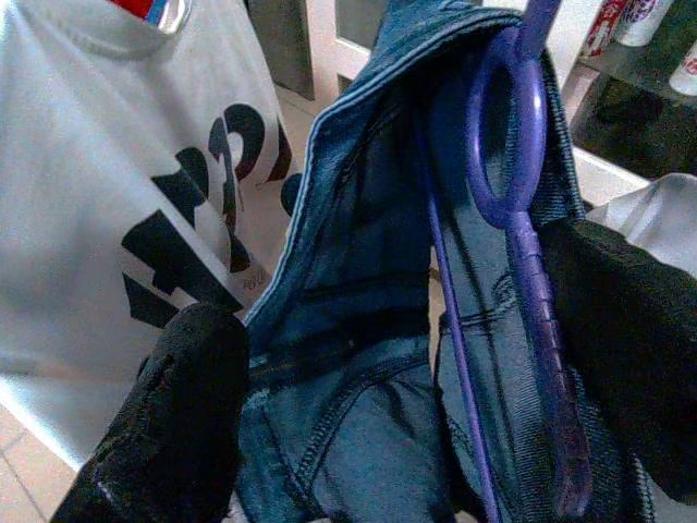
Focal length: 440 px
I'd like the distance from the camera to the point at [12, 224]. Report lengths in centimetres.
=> 18
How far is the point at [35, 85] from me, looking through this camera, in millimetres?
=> 176
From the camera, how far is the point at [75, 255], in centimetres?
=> 22
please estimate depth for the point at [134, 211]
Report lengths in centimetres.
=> 24
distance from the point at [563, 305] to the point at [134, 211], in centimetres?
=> 22
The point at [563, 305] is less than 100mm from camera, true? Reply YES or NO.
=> YES
